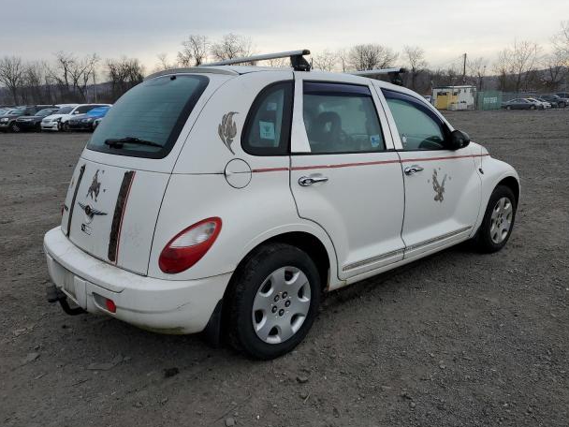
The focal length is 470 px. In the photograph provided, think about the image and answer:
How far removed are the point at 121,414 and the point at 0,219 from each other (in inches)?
204

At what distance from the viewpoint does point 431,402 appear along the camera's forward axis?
262 cm

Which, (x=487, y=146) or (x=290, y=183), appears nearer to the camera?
(x=290, y=183)

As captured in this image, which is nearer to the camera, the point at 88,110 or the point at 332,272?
the point at 332,272

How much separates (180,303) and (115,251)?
1.69ft

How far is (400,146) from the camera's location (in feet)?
11.9

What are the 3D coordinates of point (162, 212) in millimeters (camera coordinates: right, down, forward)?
(-660, -8, 2508)

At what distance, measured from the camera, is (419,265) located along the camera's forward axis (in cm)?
464

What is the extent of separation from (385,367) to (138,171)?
1.93 m

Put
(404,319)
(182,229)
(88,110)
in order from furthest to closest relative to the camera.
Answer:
1. (88,110)
2. (404,319)
3. (182,229)

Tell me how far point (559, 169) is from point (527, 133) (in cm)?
972

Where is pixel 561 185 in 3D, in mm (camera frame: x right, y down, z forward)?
(4959, -493, 8345)

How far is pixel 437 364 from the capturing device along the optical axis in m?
2.97

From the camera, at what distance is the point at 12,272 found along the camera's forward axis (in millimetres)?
4509

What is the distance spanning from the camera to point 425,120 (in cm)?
400

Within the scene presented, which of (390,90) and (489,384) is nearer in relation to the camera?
(489,384)

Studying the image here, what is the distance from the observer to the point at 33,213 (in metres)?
6.79

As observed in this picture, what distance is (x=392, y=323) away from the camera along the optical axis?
3.49m

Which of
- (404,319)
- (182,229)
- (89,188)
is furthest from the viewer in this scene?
(404,319)

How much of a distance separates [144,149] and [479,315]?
9.03ft

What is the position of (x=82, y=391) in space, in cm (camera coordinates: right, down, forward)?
(-118, 105, 272)

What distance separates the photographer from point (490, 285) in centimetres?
415

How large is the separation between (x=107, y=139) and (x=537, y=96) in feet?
210
